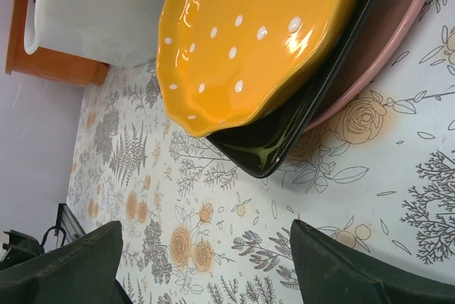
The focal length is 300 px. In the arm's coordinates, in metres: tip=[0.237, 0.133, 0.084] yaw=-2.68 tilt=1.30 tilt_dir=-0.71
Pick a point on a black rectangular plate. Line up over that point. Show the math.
Black rectangular plate: pixel (285, 130)
Spot straight below the gripper: (300, 234)
Error right in the picture ≈ 0.014 m (measured parallel to the ground, though from here the point appears left of the landing spot)
Error up in the picture ≈ 0.058 m
Picture right, in the arm's axes = (cos(yaw), sin(yaw)) = (cos(-2.68), sin(-2.68)) = (-0.895, -0.445)
Picture up, in the arm's axes = (-sin(yaw), cos(yaw)) = (0.445, -0.895)
Move = error right * picture right + error up * picture up = 0.014 * (-0.895, -0.445) + 0.058 * (0.445, -0.895) = (0.013, -0.058) m
New position = tip + move = (0.237, 0.133) + (0.013, -0.058) = (0.250, 0.075) m
Distance to move = sqrt(0.013^2 + (-0.058)^2) = 0.059 m
Already lined up (within 0.02 m)? 0.059 >= 0.02, so no
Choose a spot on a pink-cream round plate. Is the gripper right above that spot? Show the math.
Pink-cream round plate: pixel (370, 61)
Spot straight below the gripper: (300, 234)
Error right in the picture ≈ 0.061 m
Error up in the picture ≈ 0.084 m
Picture right, in the arm's axes = (cos(yaw), sin(yaw)) = (cos(-2.68), sin(-2.68)) = (-0.895, -0.445)
Picture up, in the arm's axes = (-sin(yaw), cos(yaw)) = (0.445, -0.895)
Move = error right * picture right + error up * picture up = 0.061 * (-0.895, -0.445) + 0.084 * (0.445, -0.895) = (-0.017, -0.102) m
New position = tip + move = (0.237, 0.133) + (-0.017, -0.102) = (0.220, 0.031) m
Distance to move = sqrt((-0.017)^2 + (-0.102)^2) = 0.103 m
Lined up (within 0.02 m)? 0.103 >= 0.02, so no
